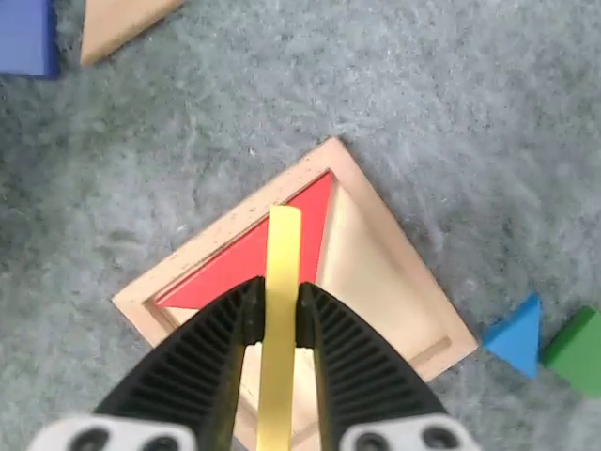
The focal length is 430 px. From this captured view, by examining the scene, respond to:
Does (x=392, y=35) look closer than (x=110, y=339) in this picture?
Yes

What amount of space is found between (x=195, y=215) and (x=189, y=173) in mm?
20

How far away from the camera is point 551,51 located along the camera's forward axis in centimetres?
18.6

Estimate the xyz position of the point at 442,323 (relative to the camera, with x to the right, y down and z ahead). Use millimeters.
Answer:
(70, 49, 206)

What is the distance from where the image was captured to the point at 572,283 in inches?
8.33

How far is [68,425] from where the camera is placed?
0.234ft

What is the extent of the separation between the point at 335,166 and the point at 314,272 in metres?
0.051

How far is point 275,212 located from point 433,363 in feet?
0.429

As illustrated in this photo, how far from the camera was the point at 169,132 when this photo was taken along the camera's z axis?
190 mm

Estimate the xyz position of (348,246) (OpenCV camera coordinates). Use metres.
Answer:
(0.024, 0.012, 0.200)

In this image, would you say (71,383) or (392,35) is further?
(71,383)

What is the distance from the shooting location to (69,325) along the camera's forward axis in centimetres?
20.4

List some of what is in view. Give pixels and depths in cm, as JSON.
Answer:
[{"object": "square wooden tray", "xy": [376, 236], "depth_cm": 19.8}, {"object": "small blue triangle", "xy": [516, 333], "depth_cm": 20.8}, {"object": "green square", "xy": [577, 352], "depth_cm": 20.9}, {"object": "large red triangle", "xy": [254, 258], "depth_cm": 19.5}]

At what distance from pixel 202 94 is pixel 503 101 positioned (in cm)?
13.3

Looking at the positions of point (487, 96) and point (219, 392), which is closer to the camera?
point (219, 392)

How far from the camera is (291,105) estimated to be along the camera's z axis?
7.35 inches

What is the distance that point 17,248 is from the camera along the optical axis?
199 millimetres

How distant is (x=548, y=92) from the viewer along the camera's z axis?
190mm
